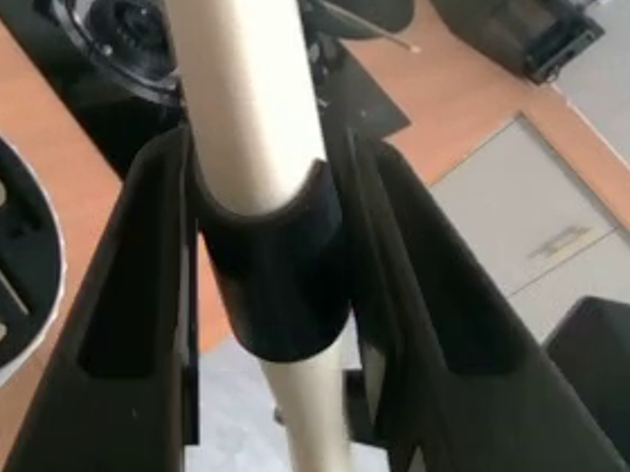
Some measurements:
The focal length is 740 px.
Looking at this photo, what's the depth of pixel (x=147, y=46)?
I'd say 76.6 centimeters.
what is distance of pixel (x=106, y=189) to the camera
Estimated at 60.9 centimeters.
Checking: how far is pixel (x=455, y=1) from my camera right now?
Approximately 167.8 centimeters.
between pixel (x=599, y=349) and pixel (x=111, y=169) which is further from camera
Pixel (x=111, y=169) is farther.
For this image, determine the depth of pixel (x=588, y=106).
Estimated at 188.1 centimeters.
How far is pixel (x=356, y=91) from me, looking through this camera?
Looks like 107.4 centimeters.
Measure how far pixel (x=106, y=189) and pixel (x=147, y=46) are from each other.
About 22.9 centimeters apart.
